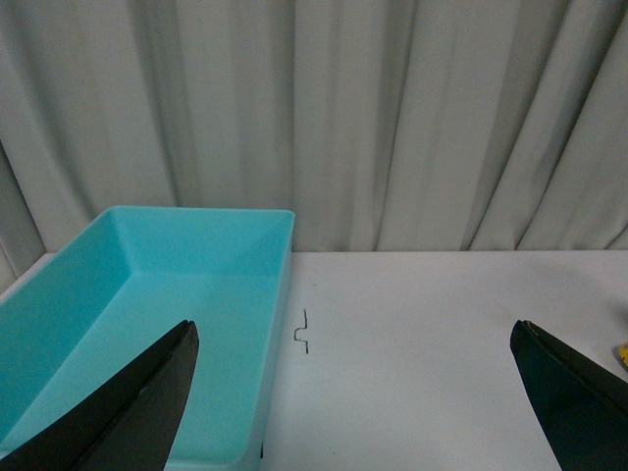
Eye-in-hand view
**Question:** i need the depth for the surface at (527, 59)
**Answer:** 17.8 inches.

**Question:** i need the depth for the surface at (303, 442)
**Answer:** 13.6 inches.

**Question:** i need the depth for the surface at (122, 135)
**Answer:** 19.0 inches.

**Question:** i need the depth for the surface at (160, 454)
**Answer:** 3.2 inches.

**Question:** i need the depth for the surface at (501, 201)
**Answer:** 21.6 inches.

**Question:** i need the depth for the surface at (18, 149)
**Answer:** 19.8 inches.

